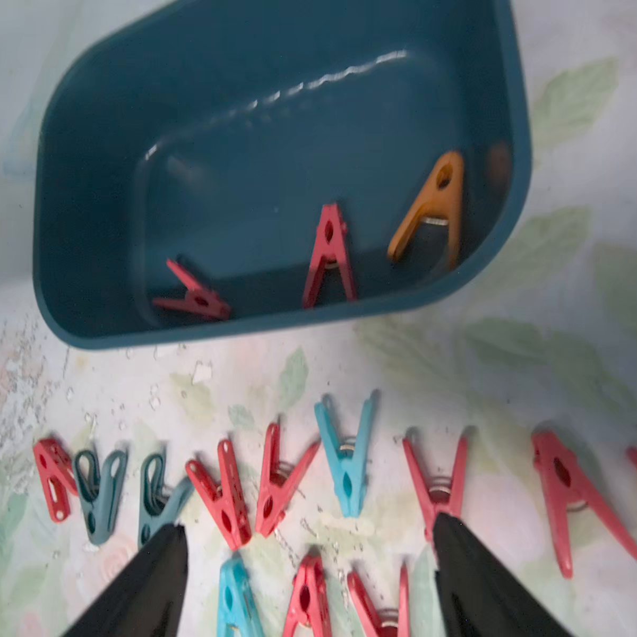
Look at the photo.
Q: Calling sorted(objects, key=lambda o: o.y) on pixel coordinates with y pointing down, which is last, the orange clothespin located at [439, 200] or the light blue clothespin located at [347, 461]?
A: the light blue clothespin
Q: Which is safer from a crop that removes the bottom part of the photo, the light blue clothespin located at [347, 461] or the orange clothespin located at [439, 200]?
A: the orange clothespin
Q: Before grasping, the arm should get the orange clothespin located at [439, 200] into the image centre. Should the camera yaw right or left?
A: right
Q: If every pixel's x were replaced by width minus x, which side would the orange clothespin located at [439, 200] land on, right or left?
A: left
